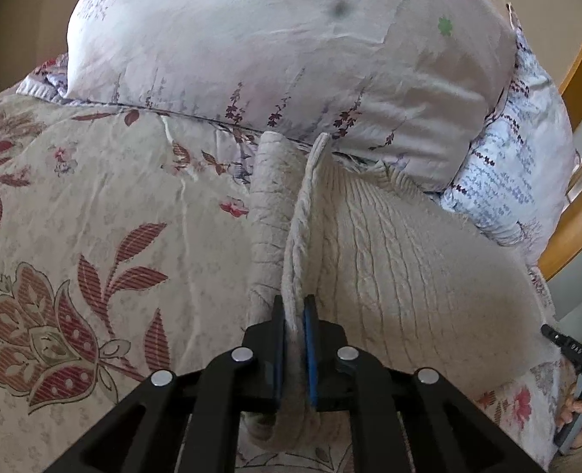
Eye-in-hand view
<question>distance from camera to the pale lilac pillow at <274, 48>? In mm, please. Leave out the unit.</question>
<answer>163</answer>
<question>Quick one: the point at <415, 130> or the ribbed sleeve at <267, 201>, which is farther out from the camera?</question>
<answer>point at <415, 130></answer>
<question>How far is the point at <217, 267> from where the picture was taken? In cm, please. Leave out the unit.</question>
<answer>13.9</answer>
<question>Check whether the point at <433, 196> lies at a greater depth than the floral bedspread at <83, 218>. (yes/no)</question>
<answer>Yes</answer>
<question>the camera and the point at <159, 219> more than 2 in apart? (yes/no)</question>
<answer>Yes</answer>
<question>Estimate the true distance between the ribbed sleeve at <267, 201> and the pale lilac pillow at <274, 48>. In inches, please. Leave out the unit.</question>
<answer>4.8</answer>
